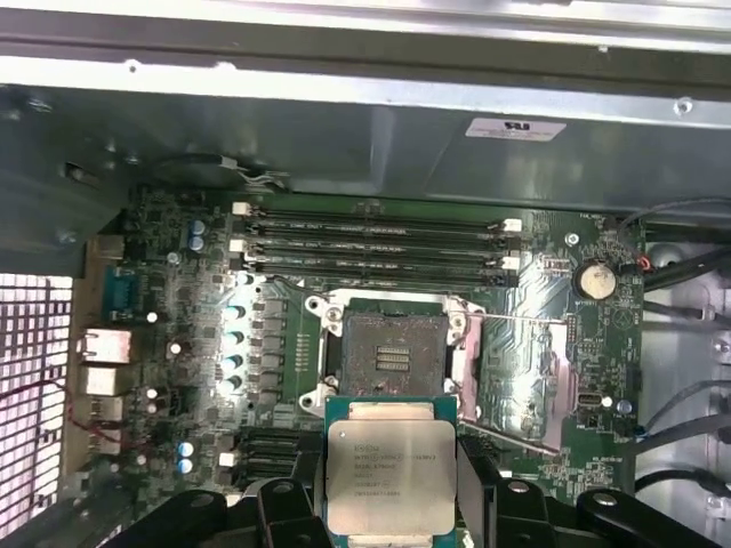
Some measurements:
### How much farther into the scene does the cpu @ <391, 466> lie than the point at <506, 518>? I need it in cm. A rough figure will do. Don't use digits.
Five centimetres

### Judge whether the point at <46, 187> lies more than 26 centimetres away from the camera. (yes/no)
No

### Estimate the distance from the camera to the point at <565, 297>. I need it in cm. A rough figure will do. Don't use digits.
Twenty-six centimetres

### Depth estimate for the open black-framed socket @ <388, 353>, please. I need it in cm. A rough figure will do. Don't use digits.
Twenty-six centimetres

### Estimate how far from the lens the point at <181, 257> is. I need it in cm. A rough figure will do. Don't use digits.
Twenty-six centimetres

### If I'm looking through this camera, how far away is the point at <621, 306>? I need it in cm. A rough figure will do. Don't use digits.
Twenty-six centimetres

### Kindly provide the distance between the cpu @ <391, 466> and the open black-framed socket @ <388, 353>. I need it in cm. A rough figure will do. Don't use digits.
Eleven centimetres

